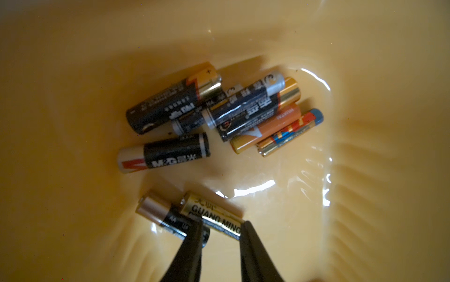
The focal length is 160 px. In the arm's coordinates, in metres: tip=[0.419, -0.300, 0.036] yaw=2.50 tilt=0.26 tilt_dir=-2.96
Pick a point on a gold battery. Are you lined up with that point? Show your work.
Gold battery: at (218, 217)
Where the gripper would land: (219, 212)
Error right in the picture ≈ -0.002 m
Error up in the picture ≈ -0.003 m
Picture right, in the arm's axes = (cos(yaw), sin(yaw)) = (cos(2.50), sin(2.50)) = (-0.801, 0.598)
Picture up, in the arm's axes = (-sin(yaw), cos(yaw)) = (-0.598, -0.801)
Move = error right × picture right + error up × picture up = -0.002 × (-0.801, 0.598) + (-0.003) × (-0.598, -0.801) = (0.003, 0.001) m
New position = tip + move = (0.419, -0.300) + (0.003, 0.001) = (0.422, -0.299) m
Length of the move = √(0.003² + 0.001²) = 0.003 m
Lined up (within 0.02 m)? 0.003 < 0.02, so yes
